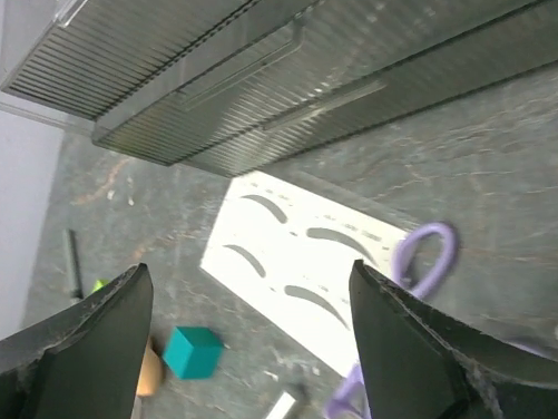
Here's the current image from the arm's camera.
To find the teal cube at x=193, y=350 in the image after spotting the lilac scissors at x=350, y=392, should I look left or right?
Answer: left
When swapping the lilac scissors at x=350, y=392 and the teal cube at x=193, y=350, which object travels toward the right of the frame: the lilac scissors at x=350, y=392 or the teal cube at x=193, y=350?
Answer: the teal cube
